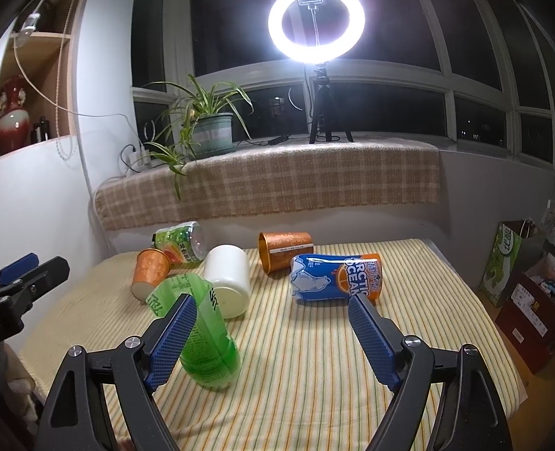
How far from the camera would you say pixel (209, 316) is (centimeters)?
17.0 centimeters
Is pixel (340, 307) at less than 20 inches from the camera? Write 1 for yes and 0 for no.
1
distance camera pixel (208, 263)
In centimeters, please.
31.5 centimeters
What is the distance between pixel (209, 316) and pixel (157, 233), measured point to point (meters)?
0.323 meters
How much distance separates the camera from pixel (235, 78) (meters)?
1.007 meters
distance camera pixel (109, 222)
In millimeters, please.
538 millimeters
